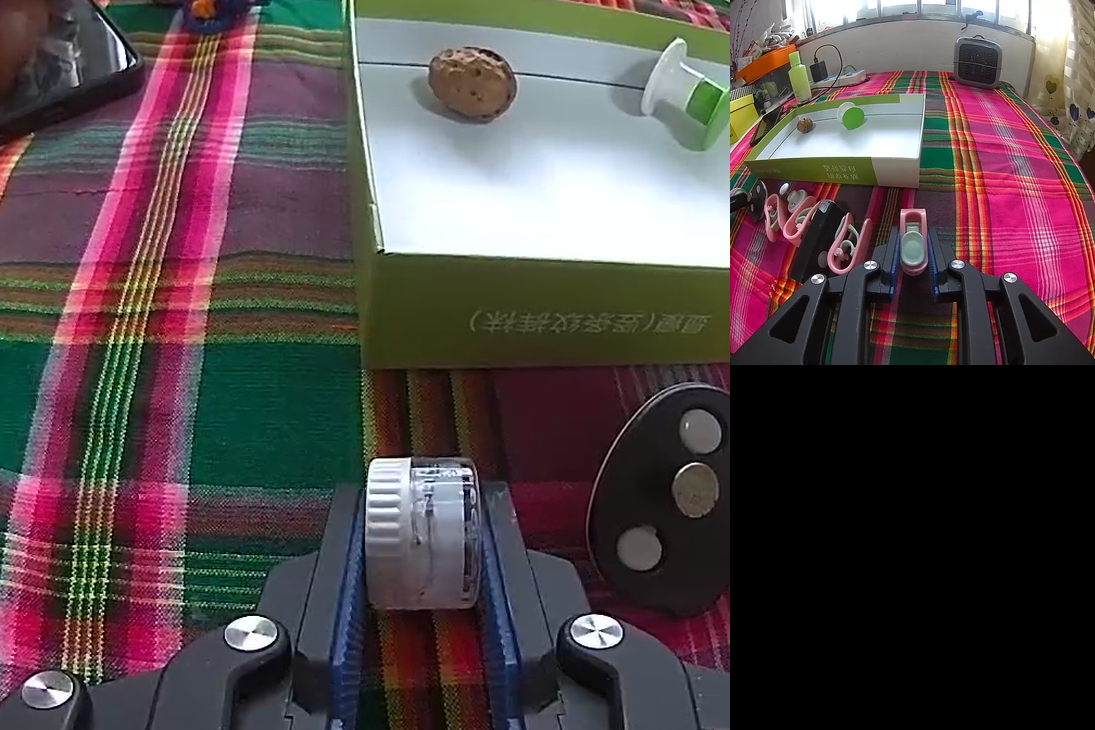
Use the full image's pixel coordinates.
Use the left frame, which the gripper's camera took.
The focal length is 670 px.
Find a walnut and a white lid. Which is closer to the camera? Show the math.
Walnut: pixel (470, 81), depth: about 20.6 cm
White lid: pixel (425, 532), depth: about 10.3 cm
Comparison: 10.3 < 20.6
Closer: white lid
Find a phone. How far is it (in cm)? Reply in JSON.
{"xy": [28, 47], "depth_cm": 21.4}
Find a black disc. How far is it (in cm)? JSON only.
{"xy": [686, 498], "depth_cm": 11.4}
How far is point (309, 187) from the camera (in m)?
0.191
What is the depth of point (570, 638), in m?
0.074
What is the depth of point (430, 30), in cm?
23.2
